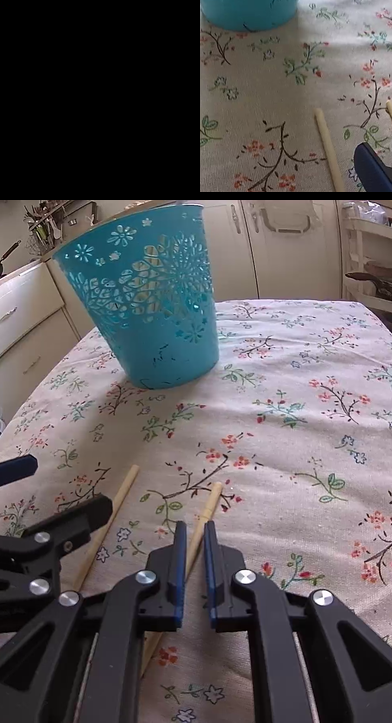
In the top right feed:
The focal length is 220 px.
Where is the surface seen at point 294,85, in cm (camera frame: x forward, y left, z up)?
(16.2, 0.1, 0.8)

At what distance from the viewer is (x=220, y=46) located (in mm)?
174

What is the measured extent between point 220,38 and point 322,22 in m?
0.101

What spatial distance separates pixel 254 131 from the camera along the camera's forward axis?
5.44 inches

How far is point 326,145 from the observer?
139mm

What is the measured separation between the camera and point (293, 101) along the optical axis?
0.509 ft

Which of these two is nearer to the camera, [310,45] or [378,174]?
[378,174]

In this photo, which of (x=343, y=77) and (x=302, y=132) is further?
(x=343, y=77)

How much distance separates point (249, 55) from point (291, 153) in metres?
0.087

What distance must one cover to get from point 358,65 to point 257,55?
86 mm

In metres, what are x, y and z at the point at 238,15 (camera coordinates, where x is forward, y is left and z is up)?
(0.171, 0.046, 0.067)

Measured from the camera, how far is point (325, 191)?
12.2 cm

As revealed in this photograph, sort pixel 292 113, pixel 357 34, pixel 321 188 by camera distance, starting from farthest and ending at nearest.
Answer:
1. pixel 357 34
2. pixel 292 113
3. pixel 321 188

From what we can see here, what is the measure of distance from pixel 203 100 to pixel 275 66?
0.198 feet

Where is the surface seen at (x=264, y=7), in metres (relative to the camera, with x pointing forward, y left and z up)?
(0.169, 0.025, 0.072)

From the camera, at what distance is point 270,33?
19.2 cm

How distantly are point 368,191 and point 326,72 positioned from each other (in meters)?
0.100

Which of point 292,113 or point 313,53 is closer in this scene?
point 292,113

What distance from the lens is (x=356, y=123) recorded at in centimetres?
15.2

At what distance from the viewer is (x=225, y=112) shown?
0.466 ft

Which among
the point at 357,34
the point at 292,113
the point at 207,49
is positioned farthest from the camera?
the point at 357,34

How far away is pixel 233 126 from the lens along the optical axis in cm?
13.7

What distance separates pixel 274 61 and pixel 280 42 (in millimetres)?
22
